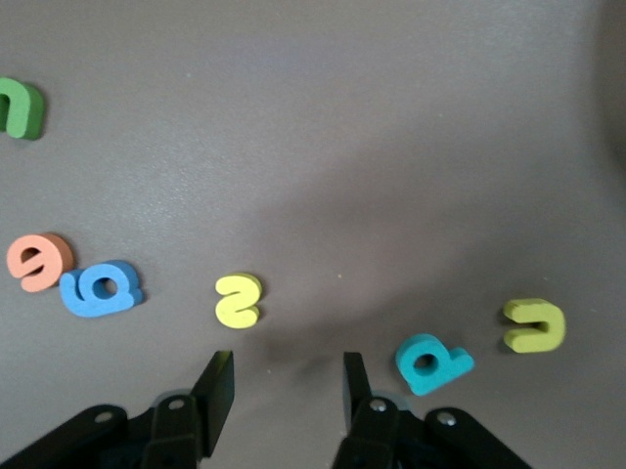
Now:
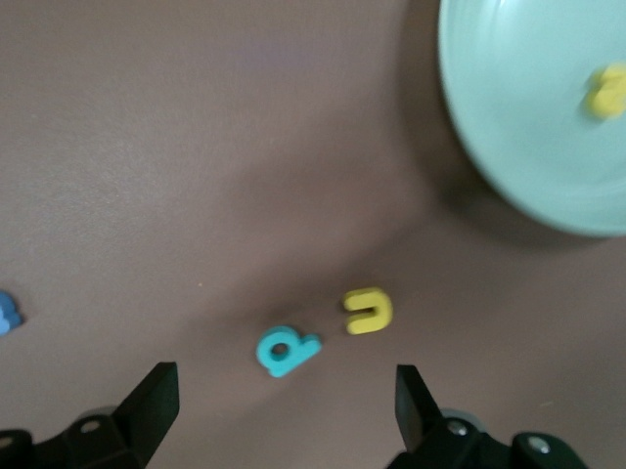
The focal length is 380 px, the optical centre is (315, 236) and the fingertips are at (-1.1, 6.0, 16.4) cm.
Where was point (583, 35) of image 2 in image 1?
out of view
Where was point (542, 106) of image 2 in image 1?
out of view
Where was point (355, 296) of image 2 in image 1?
[519, 307]
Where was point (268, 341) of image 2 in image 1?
[411, 351]
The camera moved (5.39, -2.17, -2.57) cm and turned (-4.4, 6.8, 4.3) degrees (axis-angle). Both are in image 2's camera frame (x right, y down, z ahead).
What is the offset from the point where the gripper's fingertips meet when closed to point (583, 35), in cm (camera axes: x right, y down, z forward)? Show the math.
Same point in image 1: out of view, so can't triangulate
Depth by eye ≈ 19.6 cm
Right of the camera ≈ 14.0 cm
Down from the camera ≈ -10.5 cm
From the fingertips = (right, down, depth) - fingertips = (14.0, -10.5, 19.6) - (-1.1, 6.0, 16.4) = (15.1, -16.5, 3.2) cm
Between the fingers? no
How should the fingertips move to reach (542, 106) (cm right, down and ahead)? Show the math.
Same point in image 1: out of view, so can't triangulate
Depth by eye ≈ 19.9 cm
Right of the camera = (x - centre x) * depth / focal length = (542 - 315) * 19.9 / 380 = 11.9 cm
Down from the camera = (y - centre y) * depth / focal length = (106 - 236) * 19.9 / 380 = -6.8 cm
From the fingertips = (right, down, depth) - fingertips = (11.9, -6.8, 19.9) - (-1.1, 6.0, 16.4) = (13.0, -12.8, 3.5) cm
Between the fingers? no
